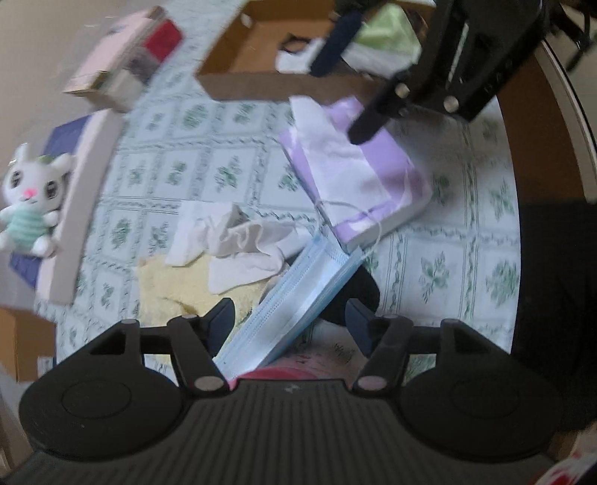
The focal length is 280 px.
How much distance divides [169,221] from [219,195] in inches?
3.21

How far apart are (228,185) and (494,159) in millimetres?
349

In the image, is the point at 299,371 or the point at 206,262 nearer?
the point at 299,371

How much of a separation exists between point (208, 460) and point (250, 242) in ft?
0.767

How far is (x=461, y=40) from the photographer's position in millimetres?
88

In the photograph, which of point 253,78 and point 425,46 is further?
point 253,78

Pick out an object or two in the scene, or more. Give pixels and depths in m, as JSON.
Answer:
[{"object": "white cloth", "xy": [238, 238], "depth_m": 0.264}, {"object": "tissue box", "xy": [373, 179], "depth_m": 0.230}, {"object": "yellow cloth", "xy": [175, 287], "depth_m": 0.327}]

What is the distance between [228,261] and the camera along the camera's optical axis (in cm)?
27.1

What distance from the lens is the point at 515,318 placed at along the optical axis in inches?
8.98

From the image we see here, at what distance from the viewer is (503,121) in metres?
0.281

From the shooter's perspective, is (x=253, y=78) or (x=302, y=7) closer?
(x=253, y=78)

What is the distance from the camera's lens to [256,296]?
26.1 centimetres

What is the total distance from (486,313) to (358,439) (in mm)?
285

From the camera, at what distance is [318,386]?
2.23 inches

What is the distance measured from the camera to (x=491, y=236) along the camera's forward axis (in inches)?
10.13

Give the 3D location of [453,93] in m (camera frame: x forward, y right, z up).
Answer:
(0.092, 0.069, 0.061)

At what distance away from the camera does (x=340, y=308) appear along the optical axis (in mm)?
271

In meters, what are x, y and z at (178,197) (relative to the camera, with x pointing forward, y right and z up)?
(0.366, -0.158, 0.055)
